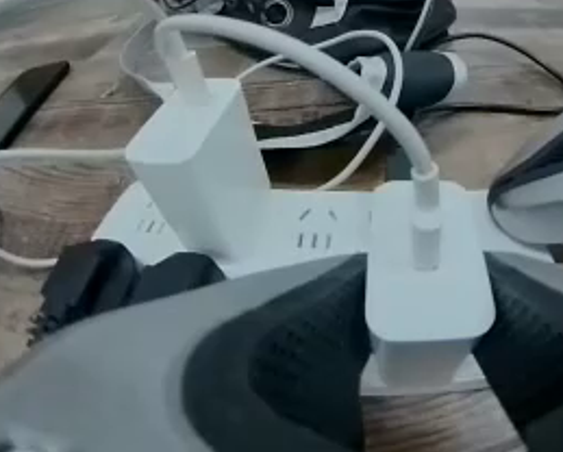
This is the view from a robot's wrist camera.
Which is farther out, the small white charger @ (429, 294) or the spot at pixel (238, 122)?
spot at pixel (238, 122)
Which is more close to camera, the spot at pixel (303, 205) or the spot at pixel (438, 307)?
spot at pixel (438, 307)
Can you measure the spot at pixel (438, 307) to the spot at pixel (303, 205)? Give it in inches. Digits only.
4.1
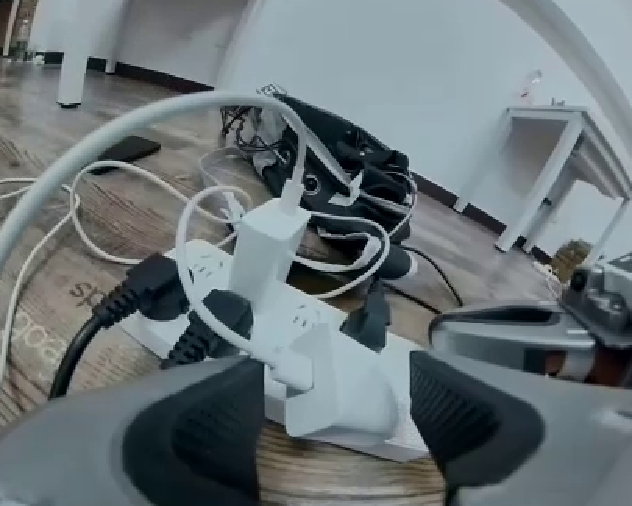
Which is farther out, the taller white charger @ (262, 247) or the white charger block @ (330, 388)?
taller white charger
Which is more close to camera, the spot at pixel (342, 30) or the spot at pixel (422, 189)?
spot at pixel (342, 30)
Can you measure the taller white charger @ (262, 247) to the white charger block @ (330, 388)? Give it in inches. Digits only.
3.1
